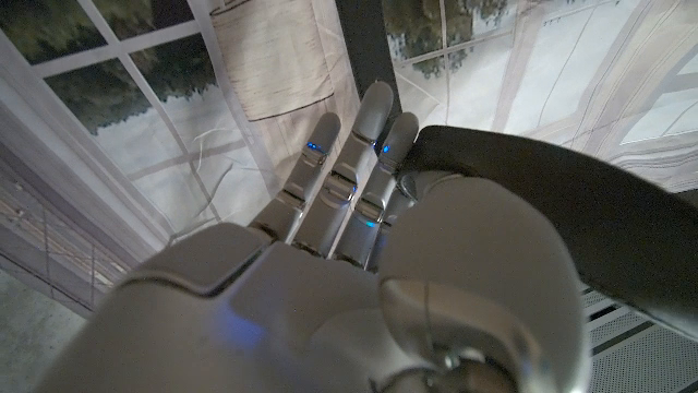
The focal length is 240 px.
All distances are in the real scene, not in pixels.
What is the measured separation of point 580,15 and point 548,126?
128 mm

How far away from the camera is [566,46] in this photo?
0.906 ft

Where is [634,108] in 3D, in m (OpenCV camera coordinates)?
(0.444, -0.141, 0.383)

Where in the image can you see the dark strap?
[567, 207]

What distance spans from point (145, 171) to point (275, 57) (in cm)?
23.6

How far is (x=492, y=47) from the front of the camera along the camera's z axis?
0.271m

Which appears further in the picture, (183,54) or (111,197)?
(111,197)

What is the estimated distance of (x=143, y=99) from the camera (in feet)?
0.952

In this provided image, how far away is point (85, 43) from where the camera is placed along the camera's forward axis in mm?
253

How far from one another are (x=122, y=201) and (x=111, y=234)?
6.1cm

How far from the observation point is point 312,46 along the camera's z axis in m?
0.269

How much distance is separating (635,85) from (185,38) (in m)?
0.598

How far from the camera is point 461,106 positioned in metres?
0.296

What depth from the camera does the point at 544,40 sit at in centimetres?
27.0

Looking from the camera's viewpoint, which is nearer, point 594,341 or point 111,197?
point 111,197

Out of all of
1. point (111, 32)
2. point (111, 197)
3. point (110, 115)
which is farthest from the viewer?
point (111, 197)

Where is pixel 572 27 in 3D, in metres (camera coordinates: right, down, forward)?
(0.241, -0.180, 0.267)

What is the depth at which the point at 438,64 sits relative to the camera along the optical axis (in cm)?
28.0
